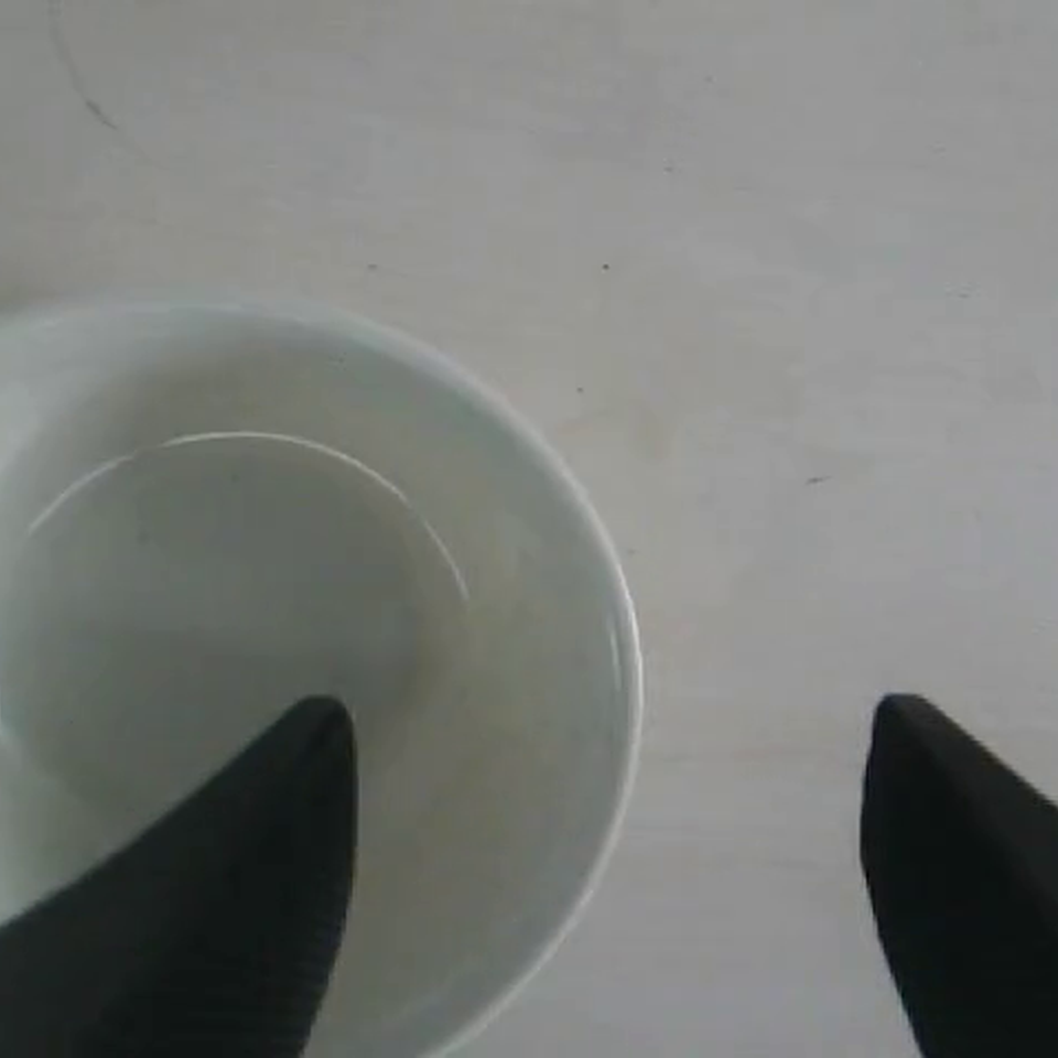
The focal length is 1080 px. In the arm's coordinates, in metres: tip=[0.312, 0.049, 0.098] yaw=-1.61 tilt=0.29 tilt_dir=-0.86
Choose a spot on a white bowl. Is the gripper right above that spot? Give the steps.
White bowl: at (210, 512)
Spot straight below the gripper: (511, 568)
Offset right in the image ≈ -0.055 m
Offset up in the image ≈ 0.011 m
Image right, in the arm's axes = (cos(yaw), sin(yaw)) = (cos(-1.61), sin(-1.61)) = (-0.039, -0.999)
Image up, in the arm's axes = (-sin(yaw), cos(yaw)) = (0.999, -0.039)
Move = offset right × image right + offset up × image up = -0.055 × (-0.039, -0.999) + 0.011 × (0.999, -0.039) = (0.013, 0.055) m
New position = tip + move = (0.312, 0.049) + (0.013, 0.055) = (0.325, 0.104) m
Length of the move = √(0.013² + 0.055²) = 0.057 m
Lined up (within 0.02 m)? 0.057 ≥ 0.02, so no
